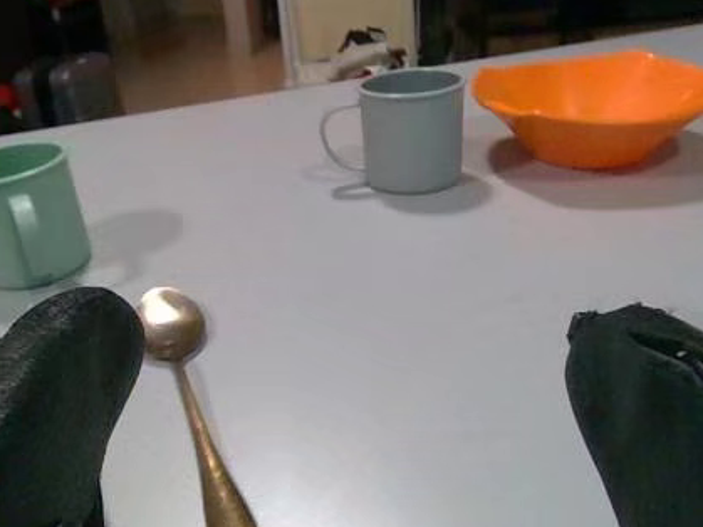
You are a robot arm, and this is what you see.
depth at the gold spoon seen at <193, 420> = 31.3 centimeters
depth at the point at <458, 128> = 52.0 centimeters
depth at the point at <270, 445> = 30.0 centimeters
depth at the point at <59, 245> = 43.0 centimeters
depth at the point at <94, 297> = 8.7 centimeters
